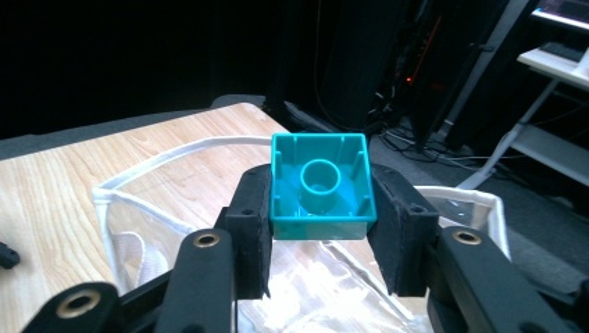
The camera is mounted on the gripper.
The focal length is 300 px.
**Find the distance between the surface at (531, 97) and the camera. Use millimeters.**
About 1600 millimeters.

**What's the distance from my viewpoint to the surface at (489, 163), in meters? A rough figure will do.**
Its depth is about 1.75 meters.

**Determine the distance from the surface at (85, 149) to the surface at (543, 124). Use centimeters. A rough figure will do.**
Straight line: 208 centimeters.

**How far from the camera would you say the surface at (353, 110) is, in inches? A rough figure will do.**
67 inches.

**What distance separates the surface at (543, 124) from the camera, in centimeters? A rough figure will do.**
The camera is 164 centimeters from the surface at (543, 124).

